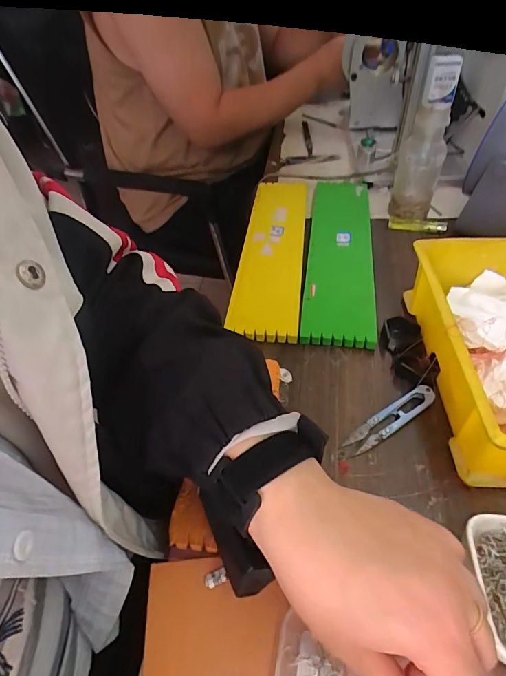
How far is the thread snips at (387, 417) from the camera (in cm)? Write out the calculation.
Edges: (339, 456), (434, 391)
Actual span ≈ 10.2 cm
Span in pixels = √((434 - 339)² + (456 - 391)²) = 115 px
Focal length ≈ 400 px
Depth = focal length · actual span / span in pixels = 400 · 10.2 / 115 = 35.5 cm
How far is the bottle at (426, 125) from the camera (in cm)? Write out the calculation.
Edges: (454, 48), (401, 221)
Actual span ≈ 24.4 cm
Span in pixels = √((454 - 401)² + (221 - 48)²) = 181 px
Depth = focal length · actual span / span in pixels = 400 · 24.4 / 181 = 53.9 cm
